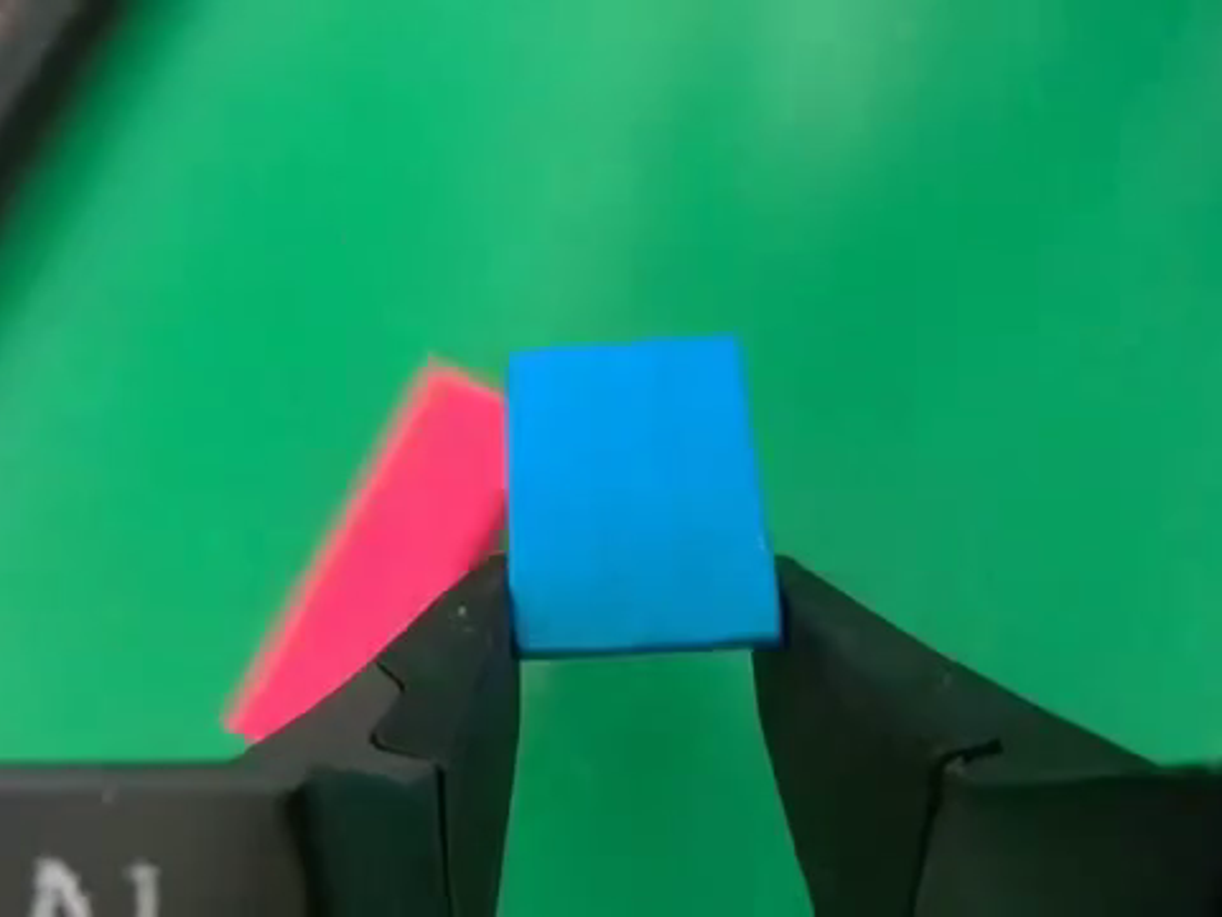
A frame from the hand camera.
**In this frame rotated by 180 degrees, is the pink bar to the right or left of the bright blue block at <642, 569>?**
Right

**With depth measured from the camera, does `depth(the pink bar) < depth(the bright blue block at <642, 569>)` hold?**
No

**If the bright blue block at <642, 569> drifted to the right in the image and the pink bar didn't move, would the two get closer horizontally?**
No

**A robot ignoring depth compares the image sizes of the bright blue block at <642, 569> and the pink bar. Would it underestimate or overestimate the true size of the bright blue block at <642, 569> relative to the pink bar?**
Overestimate

